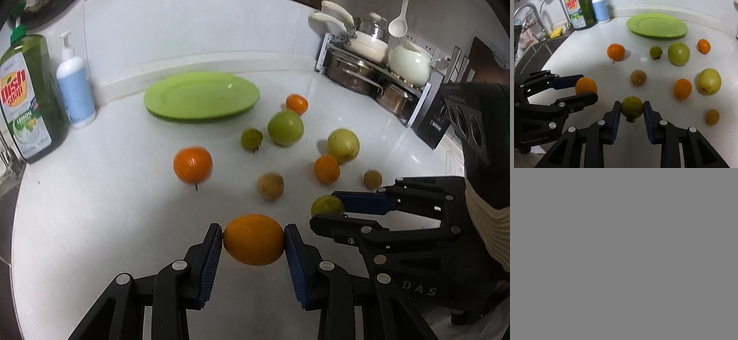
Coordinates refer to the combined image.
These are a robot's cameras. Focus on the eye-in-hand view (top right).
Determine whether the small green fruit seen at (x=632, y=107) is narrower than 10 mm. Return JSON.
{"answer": false}
